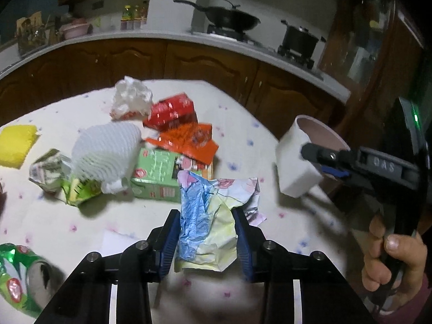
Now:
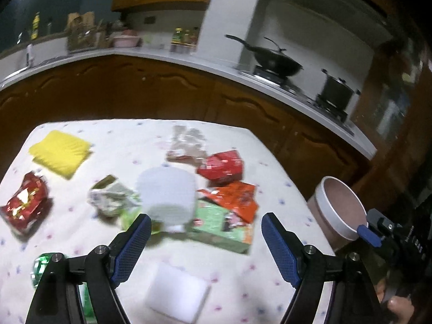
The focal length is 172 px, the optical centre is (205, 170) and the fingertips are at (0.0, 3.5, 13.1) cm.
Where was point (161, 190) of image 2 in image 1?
[96, 146]
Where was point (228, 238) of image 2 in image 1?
[180, 186]
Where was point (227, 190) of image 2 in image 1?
[176, 133]
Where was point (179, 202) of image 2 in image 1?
[114, 153]
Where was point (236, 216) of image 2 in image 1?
[189, 159]
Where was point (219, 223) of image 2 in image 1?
[168, 170]
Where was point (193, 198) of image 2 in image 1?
[130, 146]
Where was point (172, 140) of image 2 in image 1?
[114, 99]
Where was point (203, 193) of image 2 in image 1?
[150, 142]
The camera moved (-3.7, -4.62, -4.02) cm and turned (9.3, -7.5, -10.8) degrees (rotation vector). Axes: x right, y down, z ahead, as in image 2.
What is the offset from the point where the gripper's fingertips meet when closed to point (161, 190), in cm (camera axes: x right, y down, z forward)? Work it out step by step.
In image 1: (96, 146)
Lens distortion: too large to triangulate
Depth by eye ~ 21.0 cm
Right of the camera = (x - centre x) * depth / focal length = (161 - 205) * 21.0 / 172 = -5.4 cm
Down from the camera = (y - centre y) * depth / focal length = (190 - 170) * 21.0 / 172 = 2.4 cm
From the fingertips = (right, down, depth) - fingertips = (-5.4, 2.4, 21.0) - (0.0, 3.5, 13.1) = (-5.4, -1.1, 7.9) cm
Between the fingers? no
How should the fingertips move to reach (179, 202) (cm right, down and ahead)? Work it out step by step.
In image 1: (114, 153)
Lens distortion: too large to triangulate
Depth by eye ~ 19.8 cm
Right of the camera = (x - centre x) * depth / focal length = (179 - 205) * 19.8 / 172 = -3.0 cm
Down from the camera = (y - centre y) * depth / focal length = (202 - 170) * 19.8 / 172 = 3.7 cm
From the fingertips = (right, down, depth) - fingertips = (-3.0, 3.7, 19.8) - (0.0, 3.5, 13.1) = (-3.0, 0.2, 6.7) cm
Between the fingers? no
